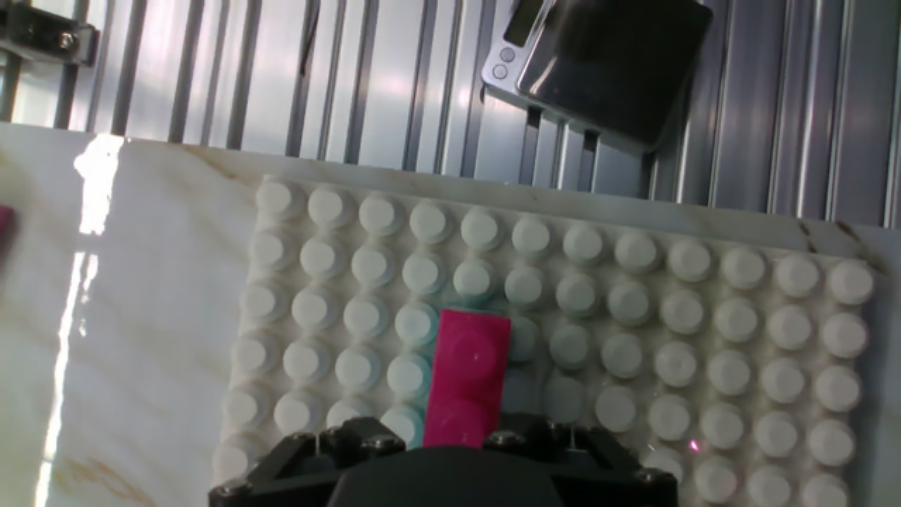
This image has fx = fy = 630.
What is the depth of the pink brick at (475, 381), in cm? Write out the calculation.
Real span ≈ 3.0 cm
Opposite edges: (432, 375), (503, 385)
Apparent span = sqrt((503 - 432)^2 + (385 - 375)^2) = 72 px
Distance from the camera = focal length * real span / apparent span = 630 * 3.0 / 72 = 26.2 cm
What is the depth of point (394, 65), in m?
0.44
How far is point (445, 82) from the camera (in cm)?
43.7
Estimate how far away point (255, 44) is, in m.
0.44
